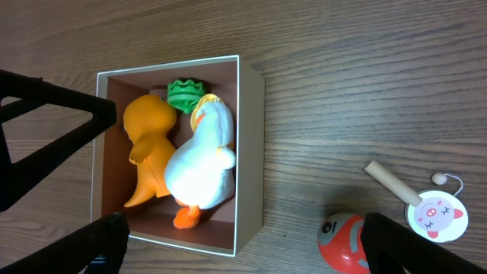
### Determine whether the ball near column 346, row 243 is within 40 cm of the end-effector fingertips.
yes

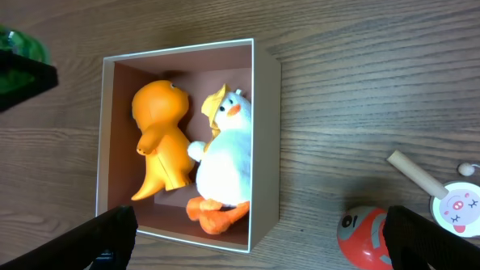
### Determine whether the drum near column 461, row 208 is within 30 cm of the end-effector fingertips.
yes

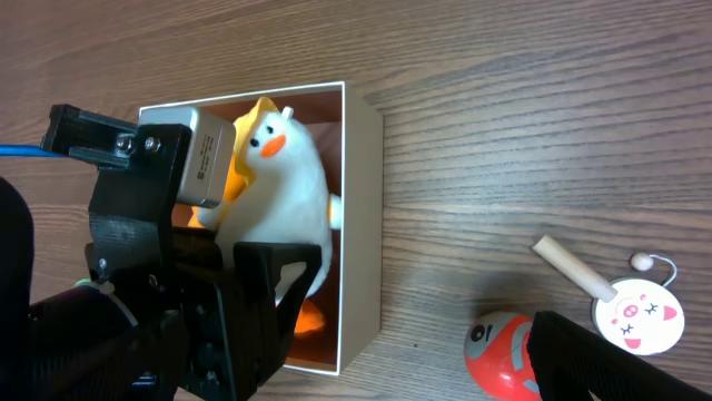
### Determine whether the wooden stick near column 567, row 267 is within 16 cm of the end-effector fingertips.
no

